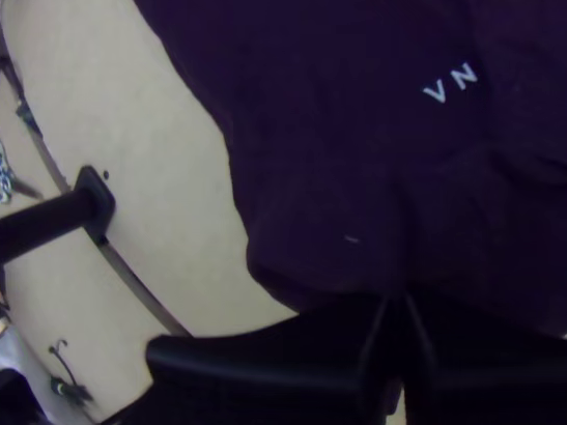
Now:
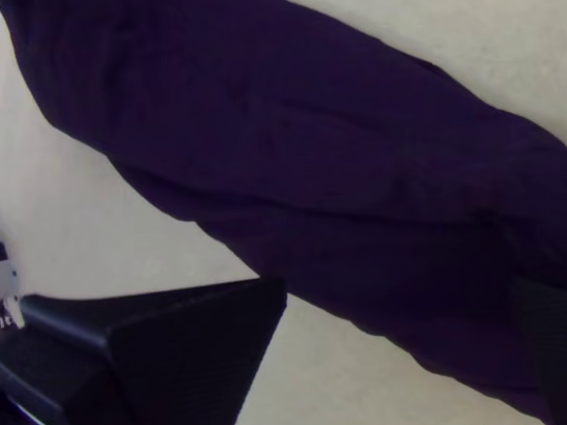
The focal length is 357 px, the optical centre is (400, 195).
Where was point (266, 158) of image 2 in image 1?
out of view
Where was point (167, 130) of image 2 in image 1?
out of view
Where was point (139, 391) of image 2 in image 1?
on the gripper
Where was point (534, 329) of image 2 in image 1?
on the gripper
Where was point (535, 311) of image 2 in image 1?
on the gripper
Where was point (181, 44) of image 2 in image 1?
out of view
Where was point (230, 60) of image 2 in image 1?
out of view
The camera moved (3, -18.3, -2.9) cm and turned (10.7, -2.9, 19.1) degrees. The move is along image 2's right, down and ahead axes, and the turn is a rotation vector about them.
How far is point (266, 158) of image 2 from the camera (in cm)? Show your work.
Match in image 1: out of view, so can't triangulate
Depth by eye: about 17.0 cm
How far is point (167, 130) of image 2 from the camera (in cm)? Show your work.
Match in image 1: out of view, so can't triangulate
Depth by eye: about 17.4 cm
